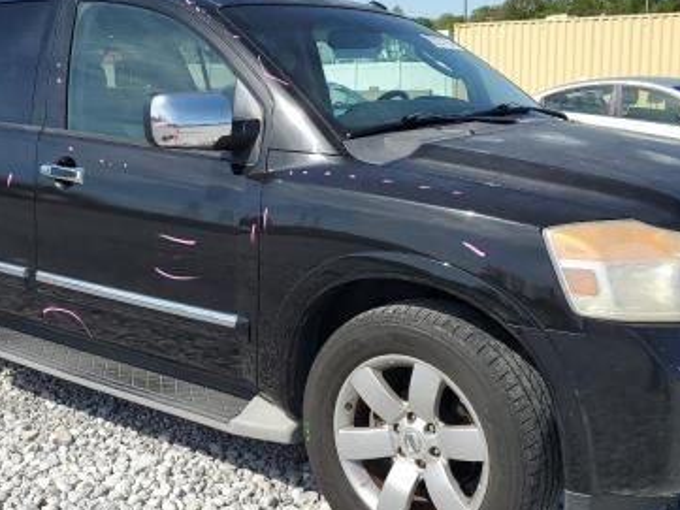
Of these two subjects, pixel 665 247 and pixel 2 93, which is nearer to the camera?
pixel 665 247

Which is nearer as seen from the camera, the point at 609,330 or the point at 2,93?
the point at 609,330

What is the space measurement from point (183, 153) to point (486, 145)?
1.05 meters

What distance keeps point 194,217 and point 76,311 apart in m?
0.81

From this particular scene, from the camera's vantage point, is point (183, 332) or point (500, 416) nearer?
point (500, 416)

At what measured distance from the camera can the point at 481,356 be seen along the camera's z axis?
2.83 m

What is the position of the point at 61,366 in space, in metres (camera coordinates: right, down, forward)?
(-1.12, 0.45, 3.92)

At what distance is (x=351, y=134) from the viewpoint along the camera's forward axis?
334 centimetres

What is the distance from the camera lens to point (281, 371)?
10.9 ft

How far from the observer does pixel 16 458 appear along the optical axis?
3.99 meters

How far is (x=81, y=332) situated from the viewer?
3.96m

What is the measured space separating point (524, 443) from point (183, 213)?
1.42m

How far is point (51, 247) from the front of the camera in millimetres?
3910

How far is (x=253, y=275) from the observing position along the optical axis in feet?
10.9

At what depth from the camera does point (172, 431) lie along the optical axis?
14.0 ft

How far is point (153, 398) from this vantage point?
359 cm

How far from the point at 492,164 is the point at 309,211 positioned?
23.2 inches

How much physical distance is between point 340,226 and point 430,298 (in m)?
0.36

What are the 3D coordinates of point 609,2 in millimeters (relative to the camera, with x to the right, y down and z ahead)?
(16633, -15608, 62706)

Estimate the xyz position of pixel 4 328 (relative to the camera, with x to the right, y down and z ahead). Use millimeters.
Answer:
(-1495, 327, 4354)

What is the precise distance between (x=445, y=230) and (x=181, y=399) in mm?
1257
